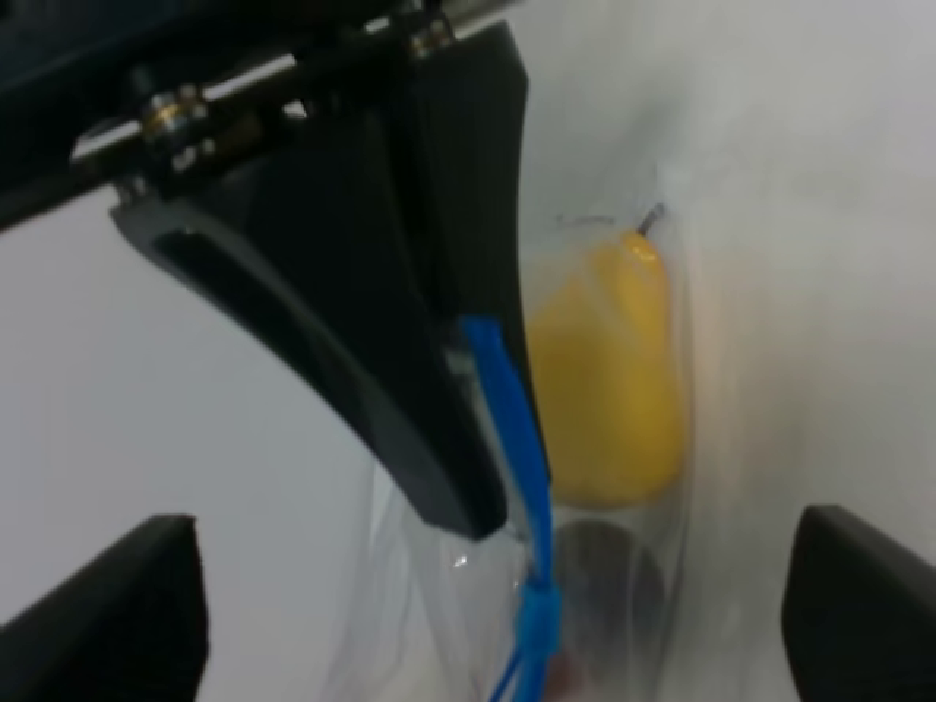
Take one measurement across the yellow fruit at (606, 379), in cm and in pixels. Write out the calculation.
Actual span ≈ 7.3 cm
Opposite edges: (591, 254), (621, 505)
Span in pixels = sqrt((621 - 591)^2 + (505 - 254)^2) = 253 px
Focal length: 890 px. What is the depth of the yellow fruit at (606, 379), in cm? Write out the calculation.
Depth = focal length * actual span / span in pixels = 890 * 7.3 / 253 = 25.7 cm
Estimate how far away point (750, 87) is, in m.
0.28
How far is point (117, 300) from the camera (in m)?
0.44
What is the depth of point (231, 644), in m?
0.38
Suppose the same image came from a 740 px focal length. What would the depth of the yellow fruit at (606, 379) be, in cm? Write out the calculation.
Depth = focal length * actual span / span in pixels = 740 * 7.3 / 253 = 21.4 cm
